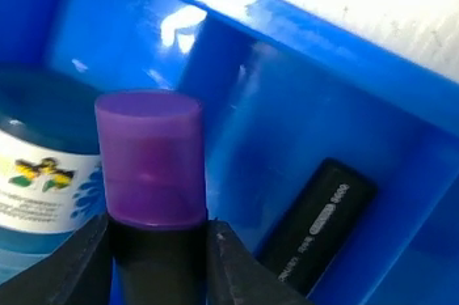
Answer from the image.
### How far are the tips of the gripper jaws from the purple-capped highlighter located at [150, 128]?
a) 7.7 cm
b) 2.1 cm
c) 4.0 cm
c)

